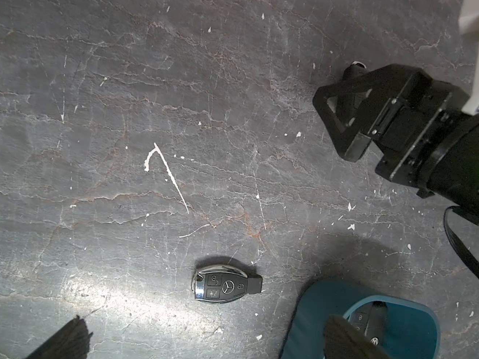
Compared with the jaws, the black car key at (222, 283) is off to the right.
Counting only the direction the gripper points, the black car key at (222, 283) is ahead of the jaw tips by 0.118 m.
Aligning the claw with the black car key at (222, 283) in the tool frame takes 0.017 m right and 0.094 m down.
